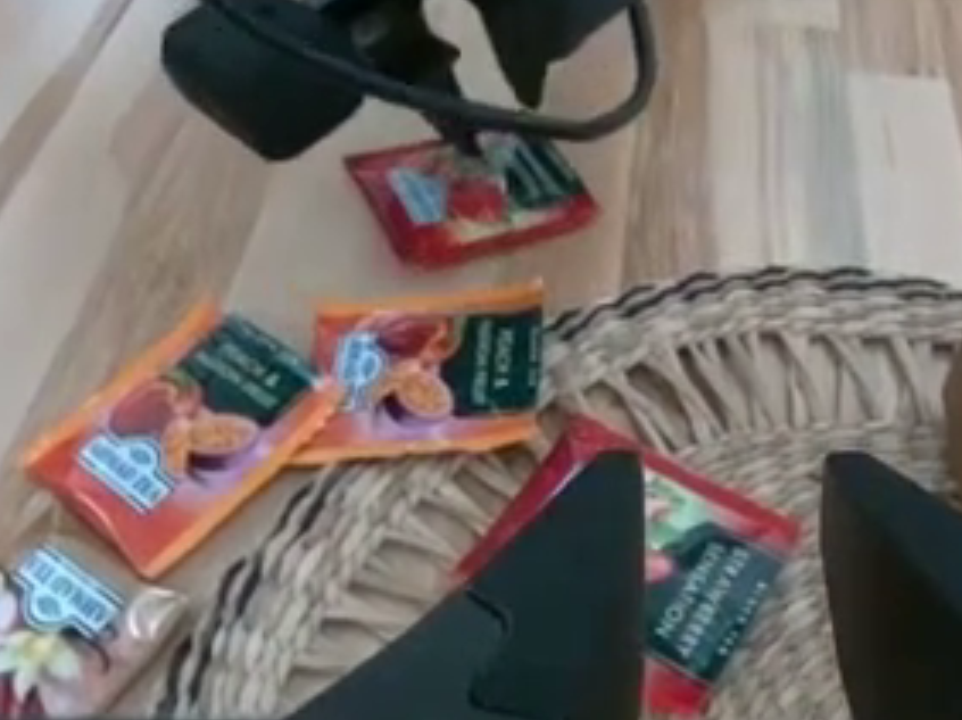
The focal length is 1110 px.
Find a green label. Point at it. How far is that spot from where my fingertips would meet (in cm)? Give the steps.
Where the fingertips would meet: pixel (735, 483), depth ≈ 10.9 cm
Green label: pixel (492, 370), depth ≈ 34.4 cm
Forward = object depth - fingertip depth = 34.4 - 10.9 = 23.5 cm
Right of the fingertips ≈ -5.2 cm
Down from the fingertips ≈ 0.5 cm
Distance = √(forward² + right² + down²) = √(23.5² + (-5.2)² + 0.5²) = 24.1 cm
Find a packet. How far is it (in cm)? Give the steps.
Location: (220, 404)
Opposite edges: (90, 523), (274, 339)
Apparent span = √((274 - 90)² + (523 - 339)²) = 260 px
Real span ≈ 7.5 cm
Depth = focal length × real span / apparent span = 1110 × 7.5 / 260 = 32.0 cm
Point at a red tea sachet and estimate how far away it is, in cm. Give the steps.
Location: (462, 206)
Opposite edges: (377, 215), (575, 175)
Apparent span = √((575 - 377)² + (215 - 175)²) = 202 px
Real span ≈ 7.3 cm
Depth = focal length × real span / apparent span = 1110 × 7.3 / 202 = 40.1 cm
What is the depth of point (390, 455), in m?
0.327
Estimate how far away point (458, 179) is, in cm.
40.4
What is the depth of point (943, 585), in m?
0.076
